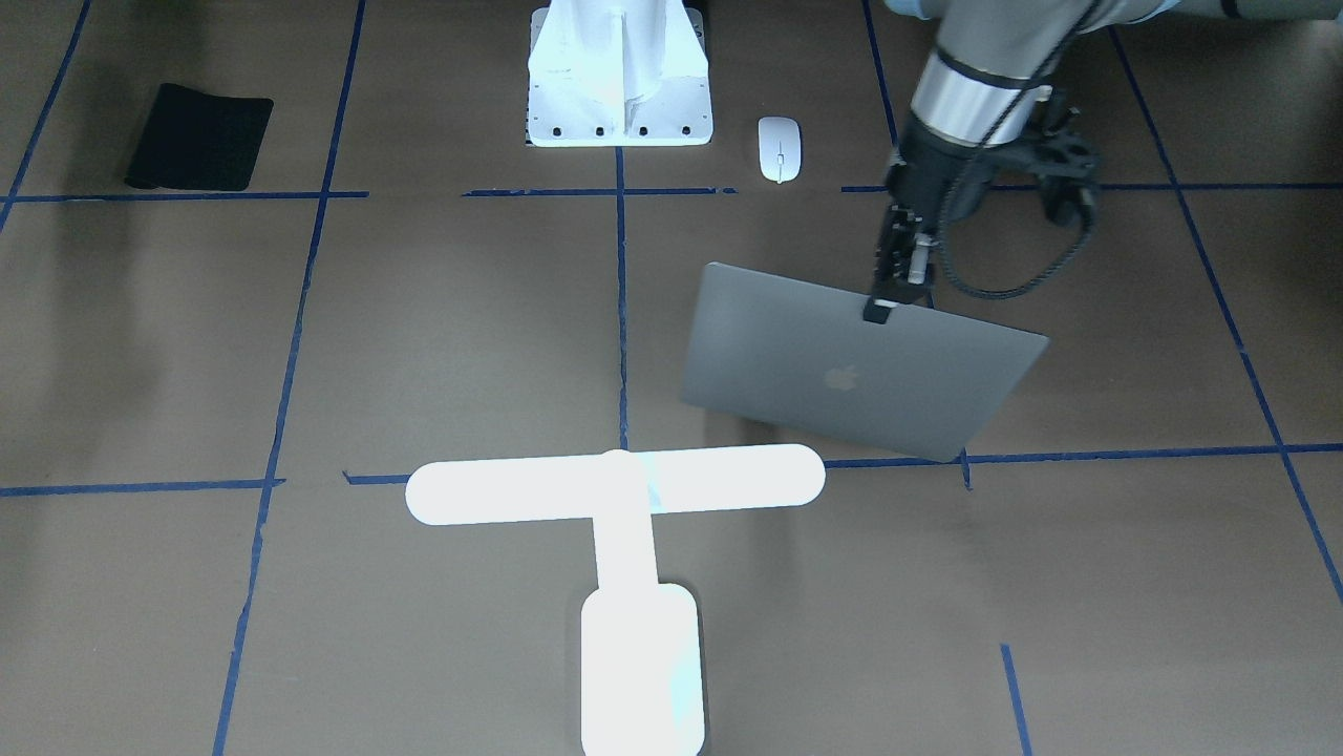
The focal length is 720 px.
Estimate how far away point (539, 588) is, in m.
0.778
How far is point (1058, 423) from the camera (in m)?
0.884
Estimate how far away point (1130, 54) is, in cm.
114.9
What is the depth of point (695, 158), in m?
1.028
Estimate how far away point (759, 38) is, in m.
1.128
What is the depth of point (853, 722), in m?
0.738
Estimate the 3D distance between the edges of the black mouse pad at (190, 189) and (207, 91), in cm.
16.3
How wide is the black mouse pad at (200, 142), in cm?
14.7
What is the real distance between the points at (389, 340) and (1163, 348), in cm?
97.9
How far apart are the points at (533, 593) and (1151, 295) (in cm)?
88.1
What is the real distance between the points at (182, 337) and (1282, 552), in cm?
131.7
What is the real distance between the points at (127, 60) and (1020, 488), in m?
1.361
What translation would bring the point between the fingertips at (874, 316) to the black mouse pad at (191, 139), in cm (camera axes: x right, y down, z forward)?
-84.2, -27.7, 35.7
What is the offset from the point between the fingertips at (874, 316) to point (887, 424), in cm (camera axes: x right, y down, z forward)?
4.2, 10.1, 10.4
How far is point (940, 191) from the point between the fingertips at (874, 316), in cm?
15.4
